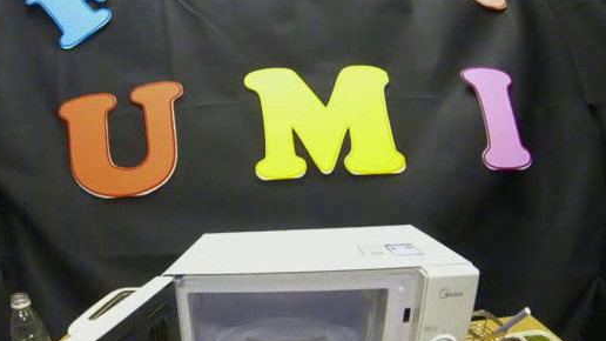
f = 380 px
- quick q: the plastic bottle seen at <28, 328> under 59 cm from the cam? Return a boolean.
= true
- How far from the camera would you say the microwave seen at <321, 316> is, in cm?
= 62.1
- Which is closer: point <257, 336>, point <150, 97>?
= point <257, 336>
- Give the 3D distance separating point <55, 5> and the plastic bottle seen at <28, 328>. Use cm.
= 93.2
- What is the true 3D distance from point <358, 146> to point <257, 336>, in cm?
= 50.2
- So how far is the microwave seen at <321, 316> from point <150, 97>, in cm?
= 63.4
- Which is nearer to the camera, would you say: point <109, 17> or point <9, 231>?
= point <9, 231>
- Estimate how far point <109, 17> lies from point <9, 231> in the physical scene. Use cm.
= 67.6
